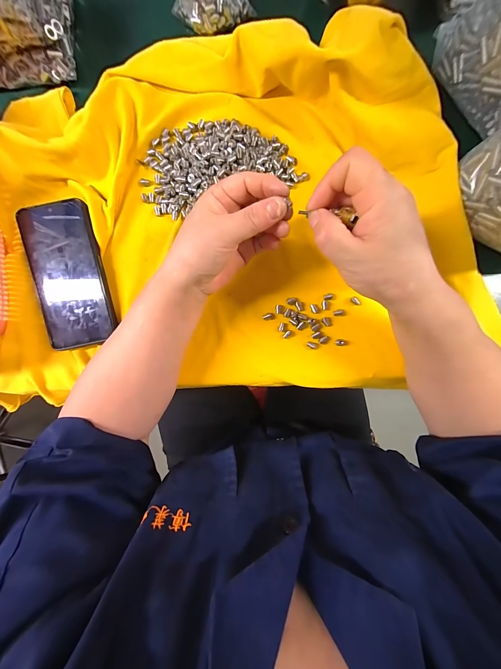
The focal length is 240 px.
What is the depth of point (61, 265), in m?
0.27
